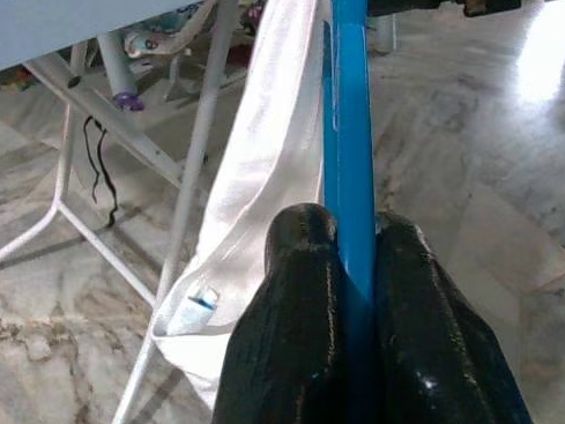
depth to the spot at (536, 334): 0.927 m.
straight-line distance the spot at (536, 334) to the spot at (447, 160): 0.580 m.
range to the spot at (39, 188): 1.300 m.
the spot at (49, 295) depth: 1.049 m.
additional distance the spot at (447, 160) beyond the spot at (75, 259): 0.226 m.
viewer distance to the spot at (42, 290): 1.057 m.
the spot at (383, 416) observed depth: 0.066 m.
